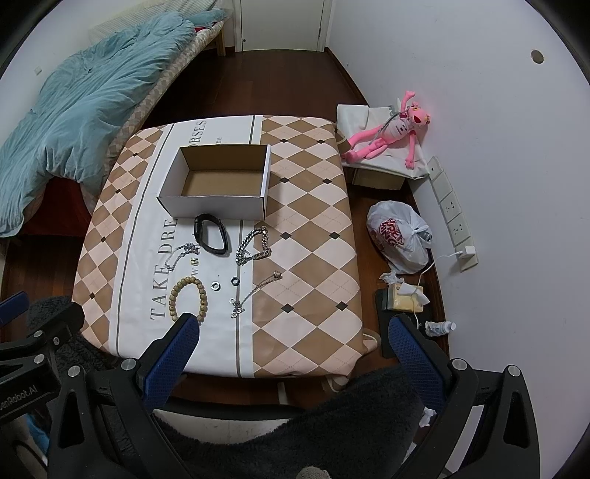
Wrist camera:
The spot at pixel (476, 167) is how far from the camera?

The spot at pixel (476, 167) sits about 51 cm away.

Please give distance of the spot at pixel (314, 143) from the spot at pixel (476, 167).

They're about 53 cm apart.

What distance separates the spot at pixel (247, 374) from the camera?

30 cm from the camera.

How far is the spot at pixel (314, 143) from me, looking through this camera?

Somewhere near 48 cm.

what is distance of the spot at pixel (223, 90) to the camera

Depth: 129 cm.

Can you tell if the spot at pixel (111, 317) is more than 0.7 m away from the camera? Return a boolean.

False

